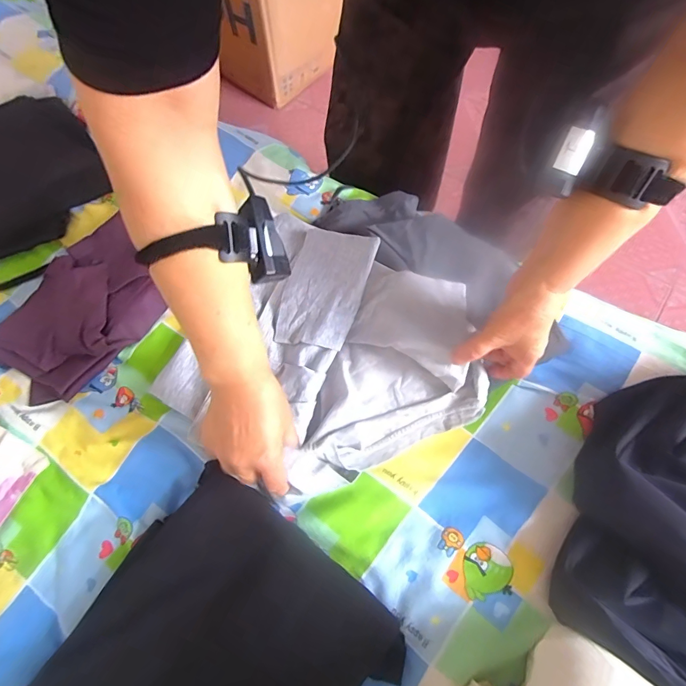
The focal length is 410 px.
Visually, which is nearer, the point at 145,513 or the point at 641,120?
the point at 641,120

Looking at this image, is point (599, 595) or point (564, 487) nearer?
point (599, 595)

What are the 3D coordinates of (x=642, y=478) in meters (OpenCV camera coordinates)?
(0.281, 0.127, 0.385)

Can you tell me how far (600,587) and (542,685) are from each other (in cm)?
10.4

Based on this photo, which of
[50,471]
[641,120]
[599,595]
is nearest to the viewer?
[641,120]

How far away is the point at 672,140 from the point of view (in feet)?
0.95

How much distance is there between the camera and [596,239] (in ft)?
1.10

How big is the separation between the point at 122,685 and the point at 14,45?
3.357 feet

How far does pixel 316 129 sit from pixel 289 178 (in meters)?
0.89

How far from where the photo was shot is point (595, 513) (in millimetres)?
398

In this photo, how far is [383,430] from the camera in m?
0.46

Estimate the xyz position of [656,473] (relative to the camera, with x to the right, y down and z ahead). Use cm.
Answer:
(29.4, 12.2, 38.4)

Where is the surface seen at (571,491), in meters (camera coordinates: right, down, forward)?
(0.245, 0.159, 0.439)

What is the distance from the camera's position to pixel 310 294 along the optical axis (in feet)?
1.64

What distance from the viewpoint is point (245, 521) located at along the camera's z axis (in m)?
0.43

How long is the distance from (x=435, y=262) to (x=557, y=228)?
0.526 ft

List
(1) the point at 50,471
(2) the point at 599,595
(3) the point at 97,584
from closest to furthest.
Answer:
(2) the point at 599,595
(3) the point at 97,584
(1) the point at 50,471

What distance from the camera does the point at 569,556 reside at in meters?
0.40

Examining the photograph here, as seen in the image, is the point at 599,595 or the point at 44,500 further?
the point at 44,500

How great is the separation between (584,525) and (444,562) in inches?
5.60

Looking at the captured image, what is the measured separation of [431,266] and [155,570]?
1.433 feet

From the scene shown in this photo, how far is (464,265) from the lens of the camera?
51.7 cm

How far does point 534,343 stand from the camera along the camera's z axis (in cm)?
39.1
